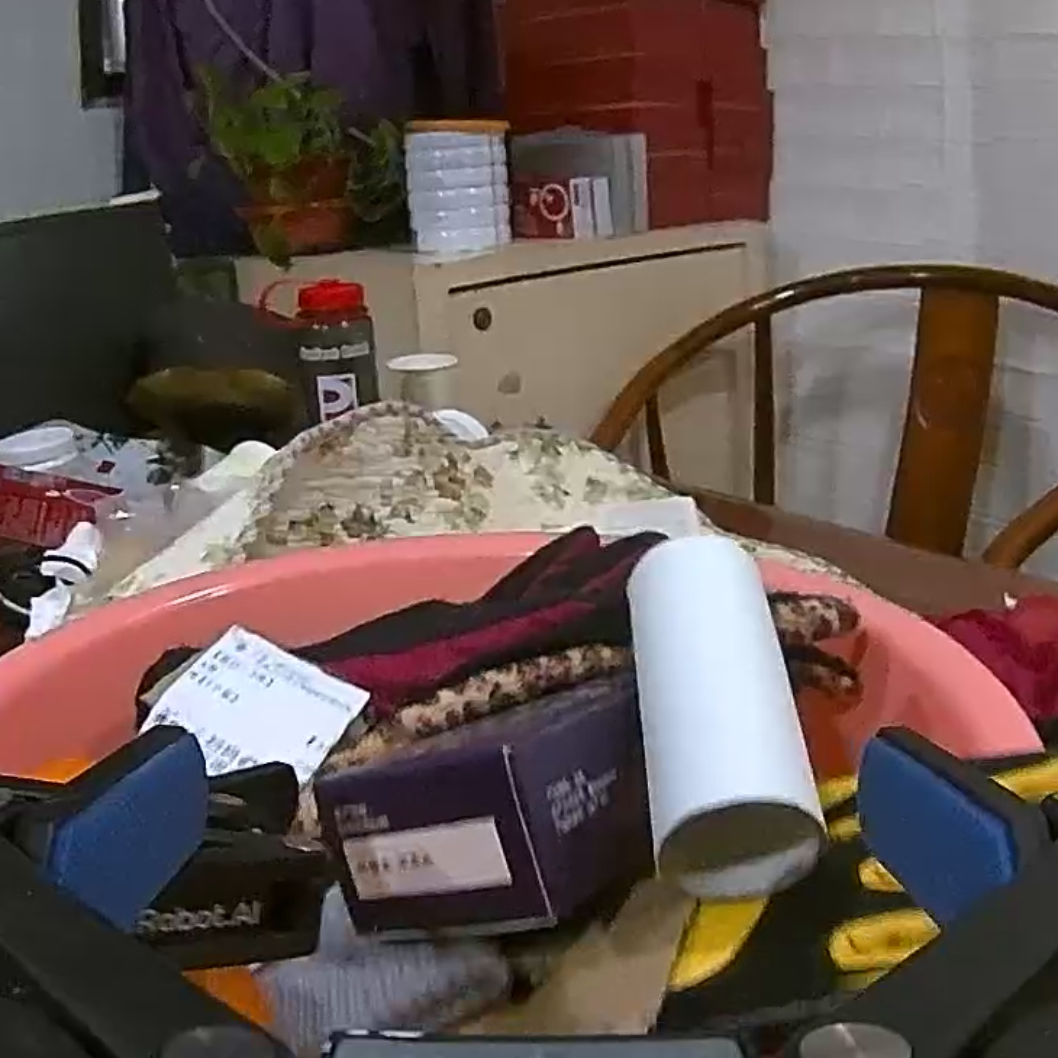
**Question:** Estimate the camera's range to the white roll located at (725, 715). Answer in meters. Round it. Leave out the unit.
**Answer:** 0.25

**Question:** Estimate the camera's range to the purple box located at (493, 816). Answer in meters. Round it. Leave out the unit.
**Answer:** 0.23

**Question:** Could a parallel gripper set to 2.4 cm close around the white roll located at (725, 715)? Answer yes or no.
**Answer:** no

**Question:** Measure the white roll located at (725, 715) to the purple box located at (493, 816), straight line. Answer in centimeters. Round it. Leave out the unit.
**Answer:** 6

